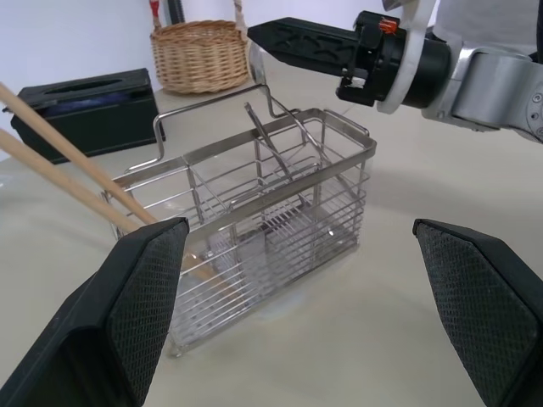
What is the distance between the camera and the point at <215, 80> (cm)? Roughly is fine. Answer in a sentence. The point at <215, 80> is at a depth of 71cm.
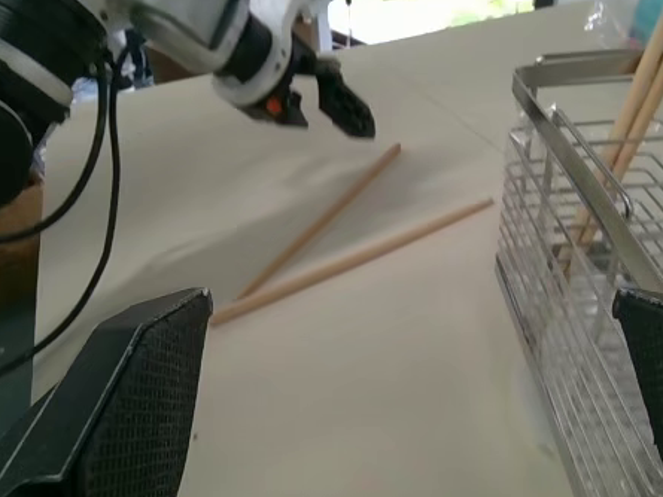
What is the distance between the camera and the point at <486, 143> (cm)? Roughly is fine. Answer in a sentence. The point at <486, 143> is at a depth of 53cm.
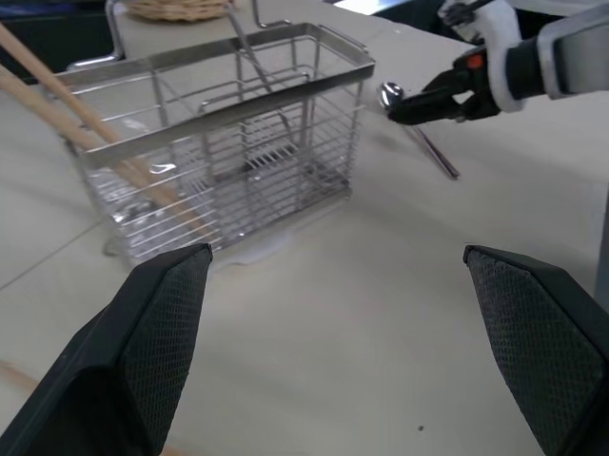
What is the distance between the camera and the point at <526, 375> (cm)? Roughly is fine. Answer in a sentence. The point at <526, 375> is at a depth of 7cm.
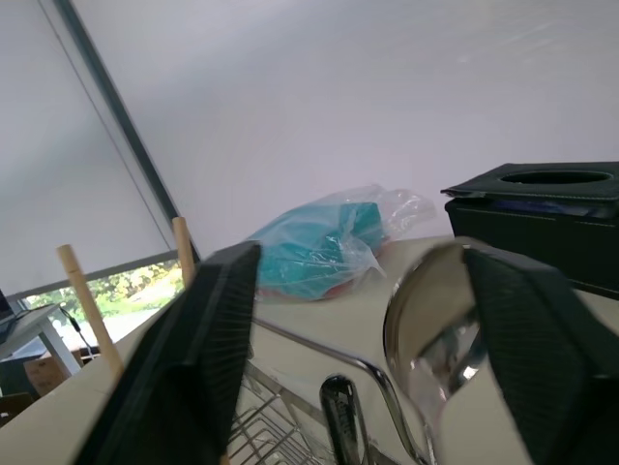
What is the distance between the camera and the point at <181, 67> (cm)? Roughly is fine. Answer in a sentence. The point at <181, 67> is at a depth of 80cm.
